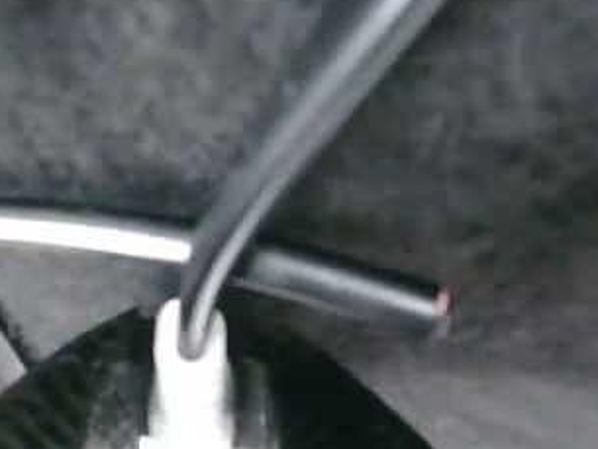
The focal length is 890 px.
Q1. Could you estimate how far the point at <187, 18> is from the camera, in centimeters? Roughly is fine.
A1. Its depth is about 7 centimeters.

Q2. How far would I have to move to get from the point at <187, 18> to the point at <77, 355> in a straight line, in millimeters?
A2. About 61 millimeters apart.

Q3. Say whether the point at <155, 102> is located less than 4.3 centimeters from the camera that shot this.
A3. No

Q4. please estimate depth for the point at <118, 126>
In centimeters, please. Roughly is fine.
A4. 9 centimeters from the camera.

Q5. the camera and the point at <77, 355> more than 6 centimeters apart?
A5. Yes

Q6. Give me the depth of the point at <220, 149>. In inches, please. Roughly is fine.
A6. I'd say 3 inches.

